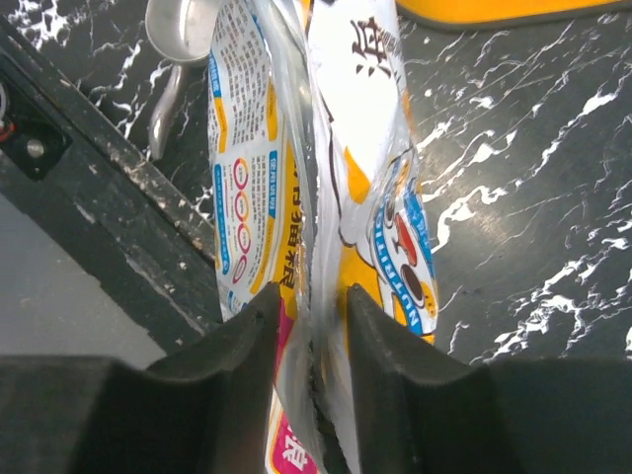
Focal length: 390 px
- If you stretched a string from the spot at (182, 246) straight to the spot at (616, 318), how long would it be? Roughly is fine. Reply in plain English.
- As the crow flies, the spot at (182, 246) to the spot at (616, 318) is 47 centimeters.
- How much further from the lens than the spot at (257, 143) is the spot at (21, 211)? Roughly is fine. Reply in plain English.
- From the viewpoint, the spot at (21, 211) is farther than the spot at (257, 143) by approximately 26 centimeters.
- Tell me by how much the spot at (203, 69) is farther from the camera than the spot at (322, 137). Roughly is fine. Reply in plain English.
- The additional distance from the camera to the spot at (203, 69), beyond the spot at (322, 137), is 26 centimeters.
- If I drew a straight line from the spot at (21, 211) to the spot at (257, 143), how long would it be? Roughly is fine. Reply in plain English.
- Measured in 3D, the distance from the spot at (21, 211) to the spot at (257, 143) is 42 centimeters.
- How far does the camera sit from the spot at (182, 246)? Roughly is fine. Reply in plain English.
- Along the camera's viewing axis, the spot at (182, 246) is 44 centimeters out.
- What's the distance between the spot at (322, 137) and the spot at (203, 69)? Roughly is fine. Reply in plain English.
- Straight-line distance, the spot at (322, 137) to the spot at (203, 69): 32 centimeters.
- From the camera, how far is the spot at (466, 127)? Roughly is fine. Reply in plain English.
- Along the camera's viewing axis, the spot at (466, 127) is 38 centimeters out.
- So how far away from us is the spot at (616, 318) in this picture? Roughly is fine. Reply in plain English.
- The spot at (616, 318) sits 39 centimeters from the camera.
